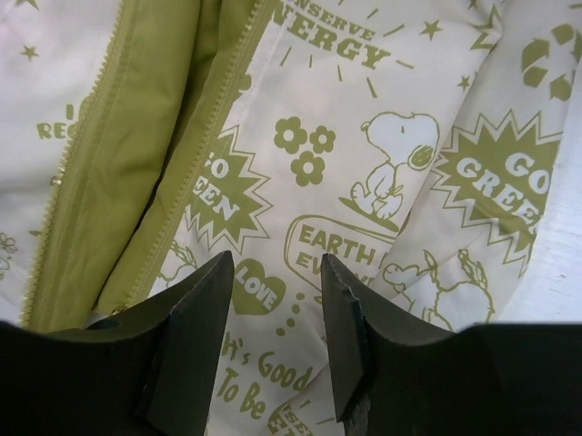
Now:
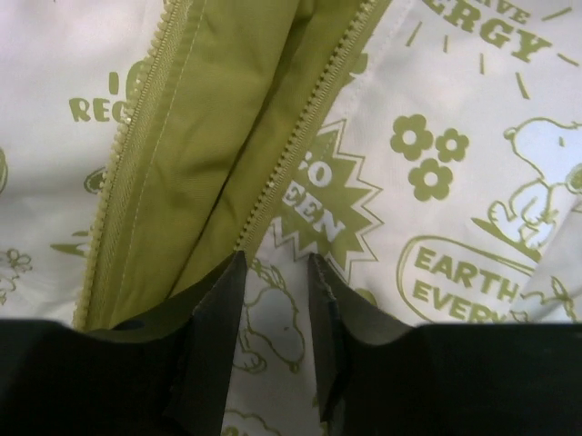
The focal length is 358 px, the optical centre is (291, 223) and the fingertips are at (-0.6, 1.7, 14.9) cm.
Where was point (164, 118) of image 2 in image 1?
[101, 134]
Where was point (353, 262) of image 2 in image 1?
[246, 238]
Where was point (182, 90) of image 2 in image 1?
[115, 113]
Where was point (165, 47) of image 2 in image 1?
[104, 84]
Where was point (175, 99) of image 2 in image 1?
[110, 119]
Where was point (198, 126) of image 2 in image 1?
[126, 138]
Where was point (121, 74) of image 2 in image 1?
[75, 105]
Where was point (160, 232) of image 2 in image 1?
[100, 218]
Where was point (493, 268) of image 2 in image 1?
[353, 237]
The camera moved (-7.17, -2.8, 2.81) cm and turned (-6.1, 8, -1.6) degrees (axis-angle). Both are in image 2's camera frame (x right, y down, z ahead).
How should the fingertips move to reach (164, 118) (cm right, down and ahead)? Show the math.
Match in image 1: (101, 134)
Lens distortion: small
Without the rotation = (101, 134) rotated by (6.1, -8, 1.6) degrees = (26, 75)
Shift in x = 26 - 164 = -138 px
Pixels from centre = 26 - 291 = -265 px
Depth = (focal length * move right - pixels from centre * move ahead) / shift = (358 * (-7.17) - (-265) * 2.81) / (-138) = (-2566.86 - (-744.65)) / (-138) = -1822.21 / (-138) = 13.2 cm
Right of the camera = (x - centre x) * depth / focal length = (164 - 291) * 13.2 / 358 = -4.7 cm
Down from the camera = (y - centre y) * depth / focal length = (118 - 223) * 13.2 / 358 = -3.9 cm
From the fingertips = (right, down, depth) - fingertips = (-4.7, -3.9, 13.2) - (-0.6, 1.7, 14.9) = (-4.1, -5.6, -1.7) cm
Is that point where the fingertips would close? no
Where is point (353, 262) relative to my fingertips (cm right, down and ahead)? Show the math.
Match in image 1: (246, 238)
Lens distortion: small
Without the rotation = (246, 238) rotated by (6.1, -8, 1.6) degrees = (194, 198)
Shift in x = 194 - 353 = -159 px
Pixels from centre = 194 - 291 = -97 px
Depth = (focal length * move right - pixels from centre * move ahead) / shift = (358 * (-7.17) - (-97) * 2.81) / (-159) = (-2566.86 - (-272.57)) / (-159) = -2294.29 / (-159) = 14.4 cm
Right of the camera = (x - centre x) * depth / focal length = (353 - 291) * 14.4 / 358 = 2.5 cm
Down from the camera = (y - centre y) * depth / focal length = (262 - 223) * 14.4 / 358 = 1.6 cm
From the fingertips = (right, down, depth) - fingertips = (2.5, 1.6, 14.4) - (-0.6, 1.7, 14.9) = (3.1, -0.1, -0.5) cm
Is that point where the fingertips would close? maybe
